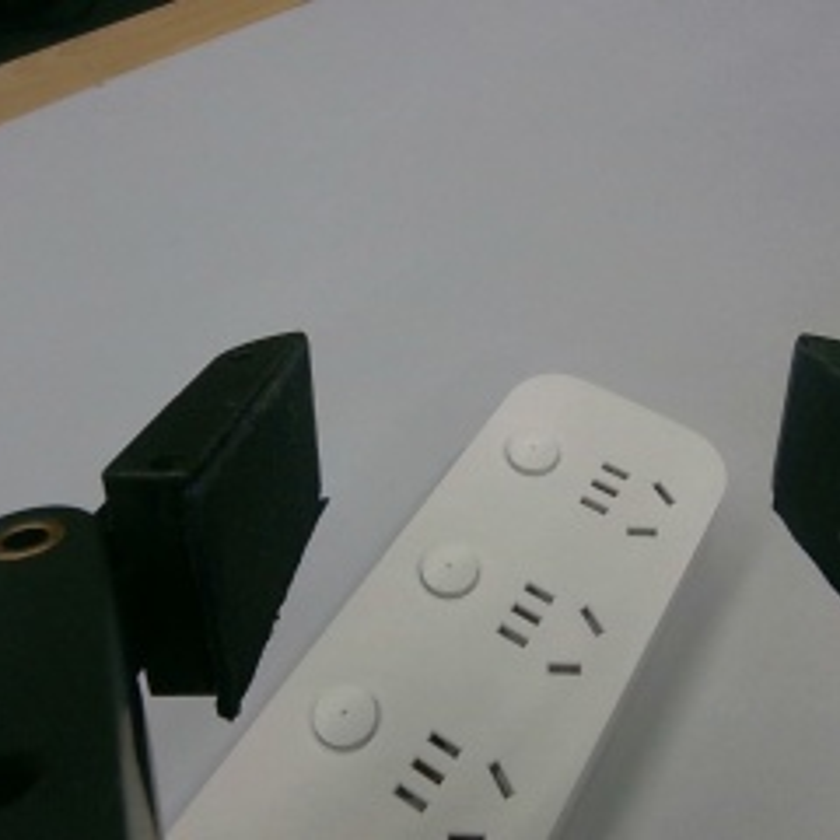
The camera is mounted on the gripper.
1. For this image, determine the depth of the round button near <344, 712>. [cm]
16.8 cm
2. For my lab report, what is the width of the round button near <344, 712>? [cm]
1.4 cm
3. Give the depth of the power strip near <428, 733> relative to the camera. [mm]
166 mm
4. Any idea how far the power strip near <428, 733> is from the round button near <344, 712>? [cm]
1.9 cm
